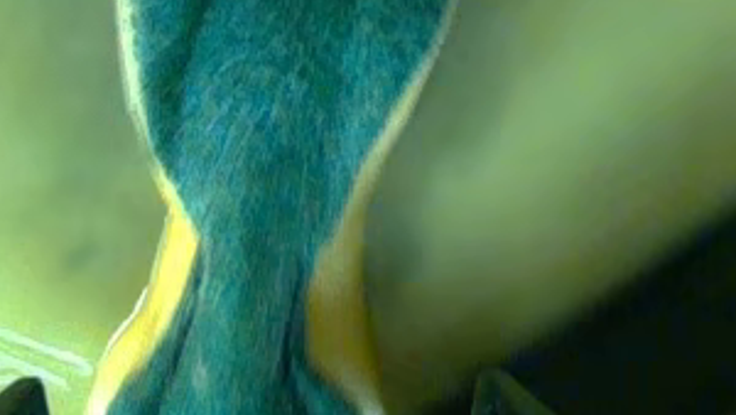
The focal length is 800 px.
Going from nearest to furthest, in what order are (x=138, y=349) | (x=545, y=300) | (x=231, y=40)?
(x=231, y=40), (x=138, y=349), (x=545, y=300)

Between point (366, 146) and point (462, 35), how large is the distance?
0.111 feet

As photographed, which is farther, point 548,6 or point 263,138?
point 548,6

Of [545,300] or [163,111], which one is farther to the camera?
[545,300]

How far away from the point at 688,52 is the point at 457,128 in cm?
4.3

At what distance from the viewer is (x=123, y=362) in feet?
0.455

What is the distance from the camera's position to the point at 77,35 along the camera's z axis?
13.4cm

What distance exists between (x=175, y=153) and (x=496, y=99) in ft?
0.196

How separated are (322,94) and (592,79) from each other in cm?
5.6

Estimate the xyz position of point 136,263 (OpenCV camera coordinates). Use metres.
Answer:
(-0.043, 0.011, 0.146)

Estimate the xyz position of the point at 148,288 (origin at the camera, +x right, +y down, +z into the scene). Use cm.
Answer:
(-4.1, 1.5, 14.7)

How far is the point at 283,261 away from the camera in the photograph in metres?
0.126

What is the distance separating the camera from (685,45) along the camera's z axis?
148 mm

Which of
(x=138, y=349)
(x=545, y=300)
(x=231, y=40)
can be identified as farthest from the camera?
(x=545, y=300)

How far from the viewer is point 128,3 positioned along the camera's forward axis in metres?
0.115

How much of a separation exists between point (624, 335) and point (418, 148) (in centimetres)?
5.4

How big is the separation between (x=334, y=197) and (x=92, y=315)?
0.186 ft

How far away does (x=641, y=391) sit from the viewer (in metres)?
0.165

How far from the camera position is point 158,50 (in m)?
0.116

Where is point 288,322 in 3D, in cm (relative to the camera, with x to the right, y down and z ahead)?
(-1.3, 1.8, 12.9)

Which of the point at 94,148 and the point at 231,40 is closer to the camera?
the point at 231,40

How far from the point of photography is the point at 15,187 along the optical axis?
5.50 inches

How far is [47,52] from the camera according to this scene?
0.441 feet
